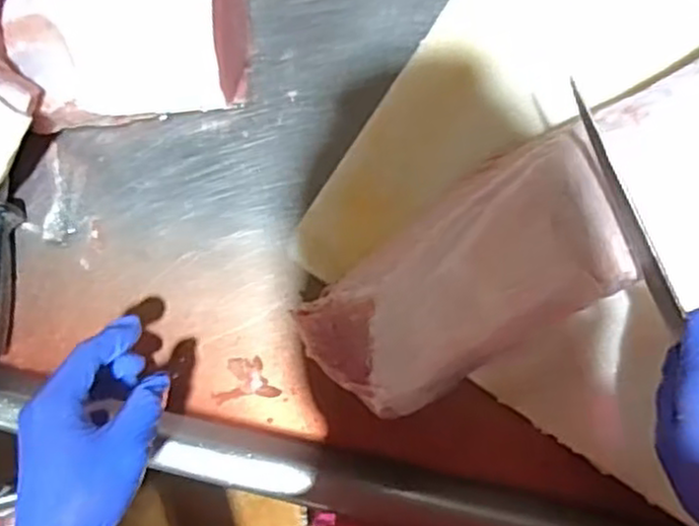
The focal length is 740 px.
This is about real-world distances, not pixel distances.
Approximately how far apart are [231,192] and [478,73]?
19.7 centimetres

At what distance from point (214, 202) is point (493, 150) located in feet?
0.681

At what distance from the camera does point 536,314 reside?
0.462 metres

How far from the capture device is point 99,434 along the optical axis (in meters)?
0.399

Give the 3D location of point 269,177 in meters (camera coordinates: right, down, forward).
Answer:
(-0.064, -0.064, 0.575)

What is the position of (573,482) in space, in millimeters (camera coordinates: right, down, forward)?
(155, 157, 534)

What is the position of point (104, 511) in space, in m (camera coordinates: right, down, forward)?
(-0.137, 0.138, 0.385)

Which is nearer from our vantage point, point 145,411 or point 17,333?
point 145,411

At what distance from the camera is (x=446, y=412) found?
0.554 m

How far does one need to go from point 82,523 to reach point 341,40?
40.2 centimetres

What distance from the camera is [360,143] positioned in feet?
1.814

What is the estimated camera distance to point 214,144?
583 mm

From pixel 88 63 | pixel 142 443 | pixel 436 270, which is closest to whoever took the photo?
pixel 142 443

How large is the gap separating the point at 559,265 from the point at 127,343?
27.2cm

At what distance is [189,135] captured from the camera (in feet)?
1.919

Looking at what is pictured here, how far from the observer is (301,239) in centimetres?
53.9

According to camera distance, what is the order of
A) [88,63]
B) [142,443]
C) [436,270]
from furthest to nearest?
[88,63] → [436,270] → [142,443]

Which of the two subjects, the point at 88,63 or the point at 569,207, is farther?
the point at 88,63

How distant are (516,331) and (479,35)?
22.0cm

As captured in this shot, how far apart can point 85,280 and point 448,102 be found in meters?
0.302

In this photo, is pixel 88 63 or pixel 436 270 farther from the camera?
pixel 88 63

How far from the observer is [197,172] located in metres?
0.581

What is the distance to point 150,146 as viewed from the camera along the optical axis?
0.584 meters
